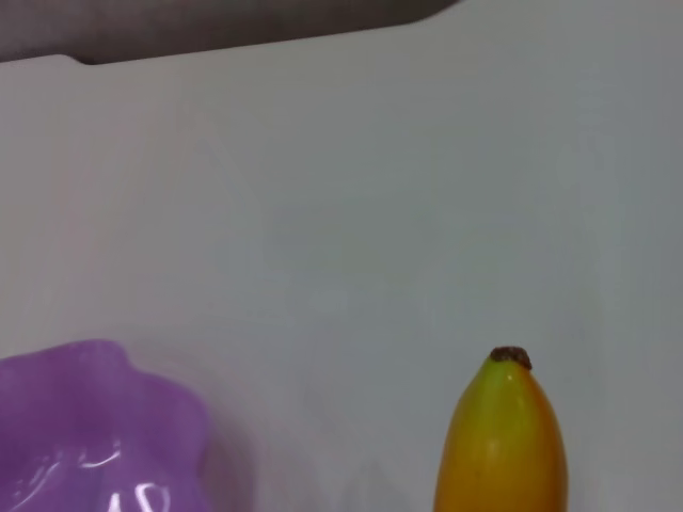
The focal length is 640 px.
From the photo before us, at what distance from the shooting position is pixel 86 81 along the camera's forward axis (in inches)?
24.97

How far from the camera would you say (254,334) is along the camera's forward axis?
1.328ft

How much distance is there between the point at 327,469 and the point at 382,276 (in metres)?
0.121

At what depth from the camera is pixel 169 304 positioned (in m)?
0.439

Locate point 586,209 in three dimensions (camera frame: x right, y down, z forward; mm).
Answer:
(141, -29, 387)

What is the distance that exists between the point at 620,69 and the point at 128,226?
0.373 metres

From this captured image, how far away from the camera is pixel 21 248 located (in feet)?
1.697

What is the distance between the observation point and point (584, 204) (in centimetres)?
39.0

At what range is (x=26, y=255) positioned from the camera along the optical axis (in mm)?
511

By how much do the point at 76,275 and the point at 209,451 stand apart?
7.64 inches

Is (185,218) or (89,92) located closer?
(185,218)

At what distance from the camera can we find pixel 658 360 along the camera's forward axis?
0.324 metres

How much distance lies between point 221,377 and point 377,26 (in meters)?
0.356

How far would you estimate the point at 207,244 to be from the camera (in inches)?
18.30

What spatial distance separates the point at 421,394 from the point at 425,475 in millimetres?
43

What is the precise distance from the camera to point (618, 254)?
0.364 meters

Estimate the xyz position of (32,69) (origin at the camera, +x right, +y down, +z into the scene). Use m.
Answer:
(-0.327, -0.194, 0.675)

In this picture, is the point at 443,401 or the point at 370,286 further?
the point at 370,286

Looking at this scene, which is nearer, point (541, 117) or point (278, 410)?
point (278, 410)

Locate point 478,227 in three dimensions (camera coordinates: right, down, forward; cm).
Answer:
(8.1, -1.9, 40.2)

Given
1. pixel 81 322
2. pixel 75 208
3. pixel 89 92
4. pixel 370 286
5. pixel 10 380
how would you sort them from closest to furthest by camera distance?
pixel 10 380
pixel 370 286
pixel 81 322
pixel 75 208
pixel 89 92

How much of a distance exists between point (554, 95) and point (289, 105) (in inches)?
8.10

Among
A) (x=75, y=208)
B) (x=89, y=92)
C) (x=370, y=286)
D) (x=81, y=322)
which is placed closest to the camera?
(x=370, y=286)
